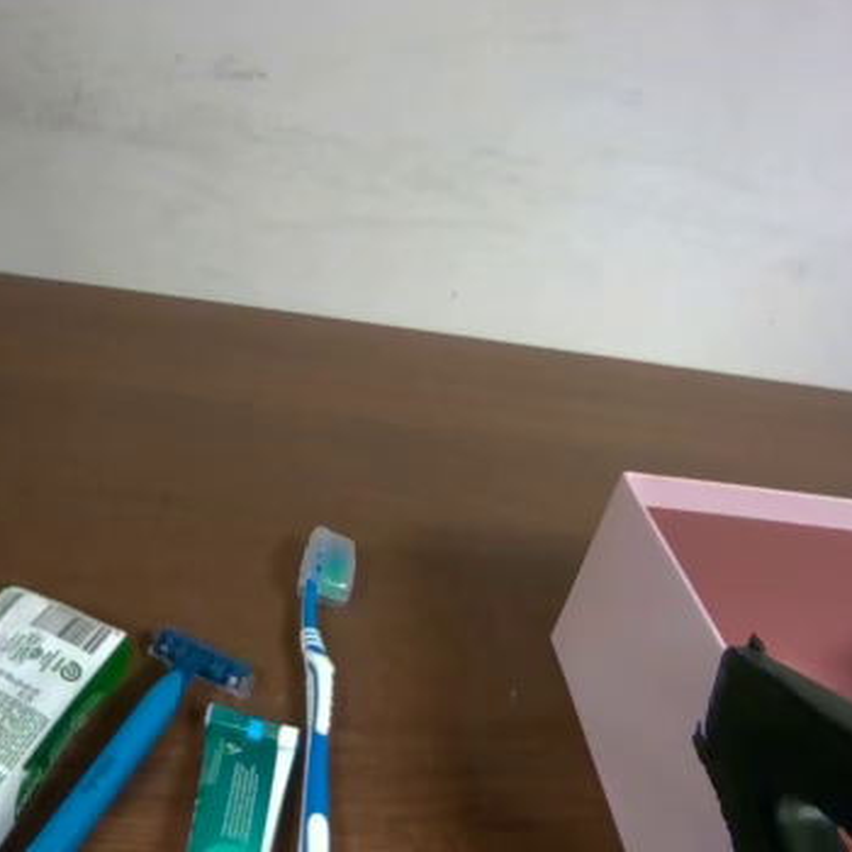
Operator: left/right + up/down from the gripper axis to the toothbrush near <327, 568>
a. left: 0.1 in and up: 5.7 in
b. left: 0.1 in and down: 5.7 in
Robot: b.
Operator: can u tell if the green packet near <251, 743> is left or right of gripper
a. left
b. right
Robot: a.
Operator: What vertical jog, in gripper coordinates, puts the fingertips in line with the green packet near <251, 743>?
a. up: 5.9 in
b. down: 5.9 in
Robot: b.
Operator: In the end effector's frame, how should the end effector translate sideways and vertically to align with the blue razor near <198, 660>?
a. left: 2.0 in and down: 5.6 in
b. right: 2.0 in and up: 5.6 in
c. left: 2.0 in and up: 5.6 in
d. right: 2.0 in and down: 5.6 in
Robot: a.
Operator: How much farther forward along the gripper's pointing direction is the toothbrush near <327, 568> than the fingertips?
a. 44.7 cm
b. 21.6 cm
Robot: b.
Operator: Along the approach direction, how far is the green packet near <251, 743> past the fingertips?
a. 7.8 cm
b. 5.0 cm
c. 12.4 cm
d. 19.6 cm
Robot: c.
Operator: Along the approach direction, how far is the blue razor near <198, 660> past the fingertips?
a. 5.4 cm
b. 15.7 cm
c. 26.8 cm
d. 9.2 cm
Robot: b.
